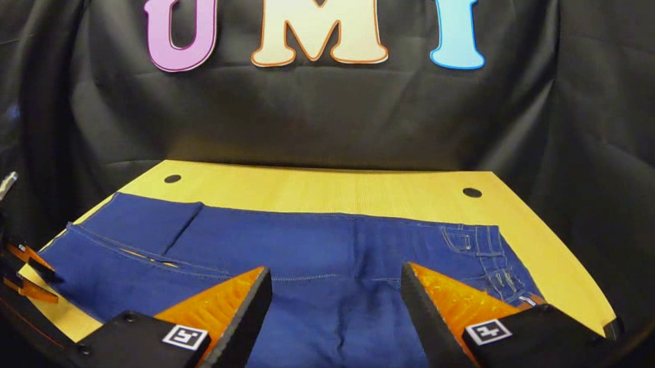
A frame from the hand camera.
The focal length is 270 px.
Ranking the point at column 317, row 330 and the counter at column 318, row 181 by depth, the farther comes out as the counter at column 318, row 181.
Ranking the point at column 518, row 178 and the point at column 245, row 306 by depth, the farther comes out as the point at column 518, row 178.
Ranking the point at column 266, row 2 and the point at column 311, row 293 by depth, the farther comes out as the point at column 266, row 2.
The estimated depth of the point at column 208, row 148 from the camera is 0.679 m.
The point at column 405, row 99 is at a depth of 0.605 m.
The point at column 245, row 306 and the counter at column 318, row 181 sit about 0.532 m from each other.
